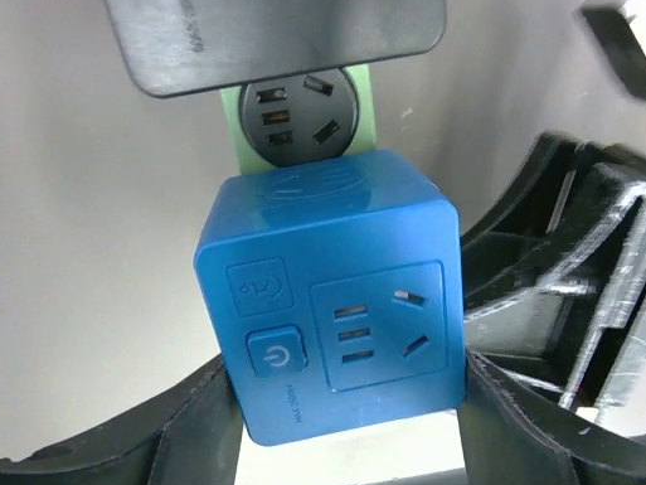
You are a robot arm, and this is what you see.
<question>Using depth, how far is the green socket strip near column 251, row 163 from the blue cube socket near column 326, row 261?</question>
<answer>2.2 inches</answer>
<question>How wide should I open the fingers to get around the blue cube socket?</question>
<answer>2.3 inches</answer>
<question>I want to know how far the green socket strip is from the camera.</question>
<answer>5.8 inches</answer>
